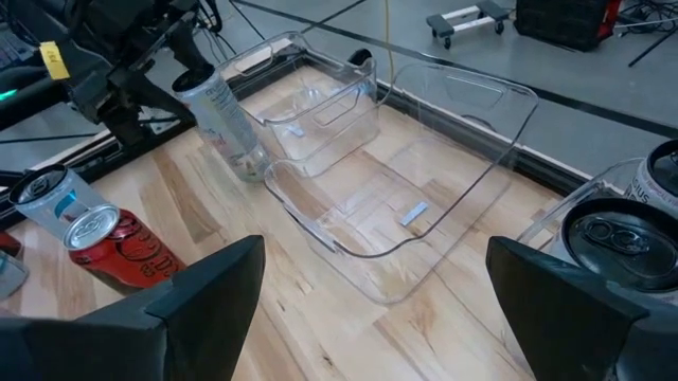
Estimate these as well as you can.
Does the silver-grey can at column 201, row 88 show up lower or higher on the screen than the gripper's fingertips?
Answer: higher
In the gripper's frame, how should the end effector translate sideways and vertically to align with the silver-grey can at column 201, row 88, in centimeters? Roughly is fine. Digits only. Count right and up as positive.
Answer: -18, 3
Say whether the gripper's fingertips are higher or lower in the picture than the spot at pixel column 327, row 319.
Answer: higher
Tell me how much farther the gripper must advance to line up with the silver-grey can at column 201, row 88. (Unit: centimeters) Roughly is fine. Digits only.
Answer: 31
